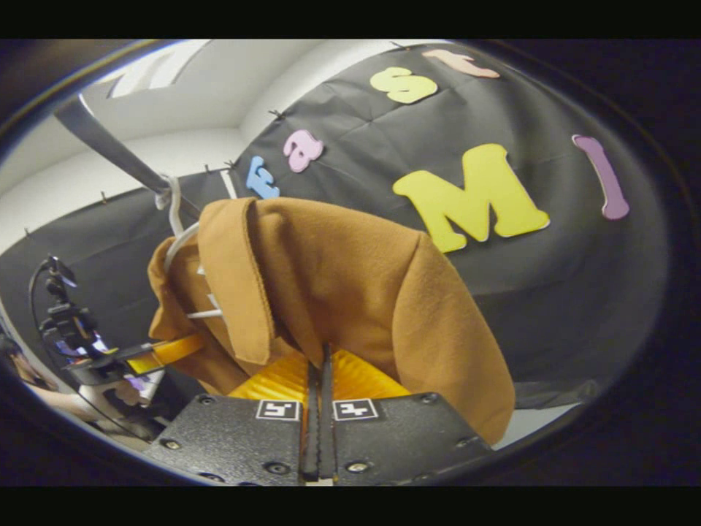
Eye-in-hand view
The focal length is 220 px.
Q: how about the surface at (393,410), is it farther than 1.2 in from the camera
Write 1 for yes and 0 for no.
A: 1
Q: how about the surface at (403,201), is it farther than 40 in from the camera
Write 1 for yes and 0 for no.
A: 0
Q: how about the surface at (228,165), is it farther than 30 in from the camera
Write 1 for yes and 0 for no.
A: 1
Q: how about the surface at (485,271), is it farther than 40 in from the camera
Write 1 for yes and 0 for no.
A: 0
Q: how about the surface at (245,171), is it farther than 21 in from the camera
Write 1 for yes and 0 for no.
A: 1
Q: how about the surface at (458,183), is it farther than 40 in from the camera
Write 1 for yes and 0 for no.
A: 0
